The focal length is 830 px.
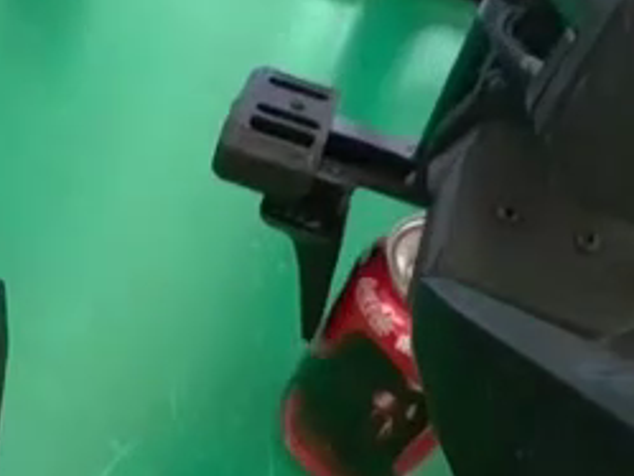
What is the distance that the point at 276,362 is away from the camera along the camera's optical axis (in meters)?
0.41

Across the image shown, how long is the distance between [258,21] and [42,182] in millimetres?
245

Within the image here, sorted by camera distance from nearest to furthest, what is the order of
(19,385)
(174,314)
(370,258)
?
(370,258) < (19,385) < (174,314)

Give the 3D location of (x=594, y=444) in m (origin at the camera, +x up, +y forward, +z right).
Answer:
(-0.018, 0.079, 0.023)

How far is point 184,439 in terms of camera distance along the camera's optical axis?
1.191 ft

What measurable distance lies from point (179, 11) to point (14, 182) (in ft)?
0.73

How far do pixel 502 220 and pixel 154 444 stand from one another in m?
0.20

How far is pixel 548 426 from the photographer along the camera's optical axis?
0.279 ft

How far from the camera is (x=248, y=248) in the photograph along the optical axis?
17.84 inches

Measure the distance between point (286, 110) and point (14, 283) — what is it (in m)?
0.19

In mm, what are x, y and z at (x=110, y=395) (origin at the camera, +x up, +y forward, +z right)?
(-71, 364, -92)

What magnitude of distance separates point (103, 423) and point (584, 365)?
0.30 m

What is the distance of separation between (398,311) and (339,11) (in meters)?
0.41

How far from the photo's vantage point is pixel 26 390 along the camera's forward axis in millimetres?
351

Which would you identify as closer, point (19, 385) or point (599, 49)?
point (599, 49)

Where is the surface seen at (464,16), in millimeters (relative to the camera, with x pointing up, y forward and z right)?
(183, 706, 117)

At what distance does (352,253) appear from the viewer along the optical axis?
0.47m

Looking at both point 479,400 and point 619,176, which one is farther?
point 619,176

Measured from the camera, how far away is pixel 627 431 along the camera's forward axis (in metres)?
0.07

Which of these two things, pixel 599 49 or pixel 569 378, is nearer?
pixel 569 378

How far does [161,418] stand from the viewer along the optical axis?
36.6 cm

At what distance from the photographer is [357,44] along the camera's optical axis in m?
0.63

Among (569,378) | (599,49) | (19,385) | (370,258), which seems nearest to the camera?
(569,378)
